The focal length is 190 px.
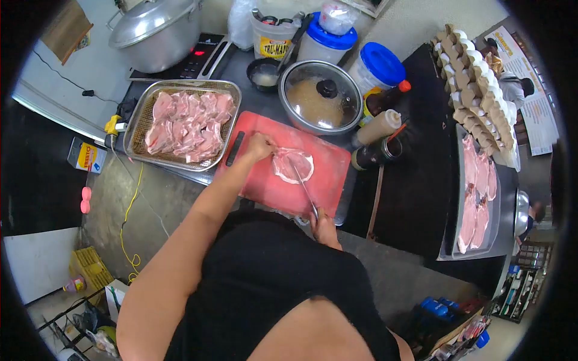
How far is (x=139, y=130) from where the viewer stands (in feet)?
1.486

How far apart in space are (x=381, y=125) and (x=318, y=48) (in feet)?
0.992

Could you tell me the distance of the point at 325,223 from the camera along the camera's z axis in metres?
0.494

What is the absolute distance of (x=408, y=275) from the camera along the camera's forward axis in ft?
4.511

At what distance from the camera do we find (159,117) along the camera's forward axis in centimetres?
47.2

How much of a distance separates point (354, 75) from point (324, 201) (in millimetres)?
438

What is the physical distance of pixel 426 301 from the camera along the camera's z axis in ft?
4.630

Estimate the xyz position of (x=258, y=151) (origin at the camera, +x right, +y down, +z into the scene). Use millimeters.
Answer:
(-60, -84, 449)

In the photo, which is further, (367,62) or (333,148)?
(333,148)

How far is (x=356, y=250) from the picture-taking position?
1.409m

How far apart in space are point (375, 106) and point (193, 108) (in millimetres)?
551

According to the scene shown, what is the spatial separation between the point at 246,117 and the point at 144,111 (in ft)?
1.207

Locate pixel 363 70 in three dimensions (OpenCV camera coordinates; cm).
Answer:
(24.3, -35.1, 44.2)

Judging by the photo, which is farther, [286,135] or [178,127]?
[286,135]

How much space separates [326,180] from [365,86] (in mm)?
341

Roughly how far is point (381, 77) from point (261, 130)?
0.413m

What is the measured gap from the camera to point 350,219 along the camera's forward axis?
1.940 ft

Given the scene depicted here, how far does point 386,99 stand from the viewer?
1.500 feet

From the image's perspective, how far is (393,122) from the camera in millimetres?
395

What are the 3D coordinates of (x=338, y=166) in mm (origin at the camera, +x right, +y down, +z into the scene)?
(183, -64, 588)

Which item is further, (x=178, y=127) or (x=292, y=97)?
(x=292, y=97)
